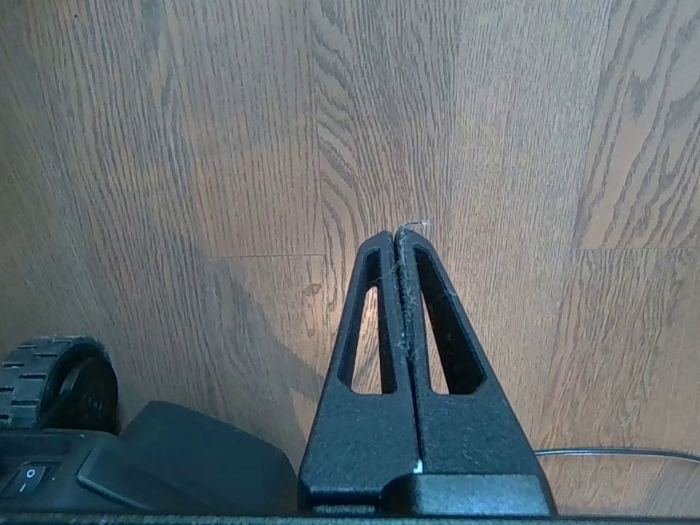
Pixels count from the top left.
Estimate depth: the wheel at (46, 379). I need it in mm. 434 millimetres
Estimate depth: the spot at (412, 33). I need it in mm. 395 millimetres
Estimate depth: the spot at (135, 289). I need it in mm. 508 millimetres
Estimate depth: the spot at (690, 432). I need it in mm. 552 millimetres
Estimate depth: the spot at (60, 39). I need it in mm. 409 millimetres
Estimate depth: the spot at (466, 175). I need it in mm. 440 millimetres
